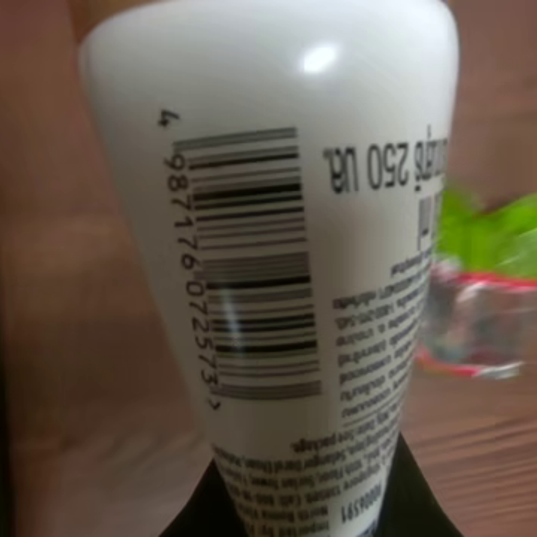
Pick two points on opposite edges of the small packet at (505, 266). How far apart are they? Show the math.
True size ~ 13.2 cm
Endpoints: (487, 376), (516, 201)
Apparent size = sqrt((516 - 487)**2 + (376 - 201)**2) = 177 px
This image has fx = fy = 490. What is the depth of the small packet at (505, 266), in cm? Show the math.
Depth = focal length * true size / apparent size = 490 * 13.2 / 177 = 36.5 cm
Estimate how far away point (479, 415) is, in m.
0.402
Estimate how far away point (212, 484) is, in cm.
6.8
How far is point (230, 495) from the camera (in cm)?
6.5
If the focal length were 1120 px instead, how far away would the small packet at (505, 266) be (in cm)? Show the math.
Depth = focal length * true size / apparent size = 1120 * 13.2 / 177 = 83.5 cm
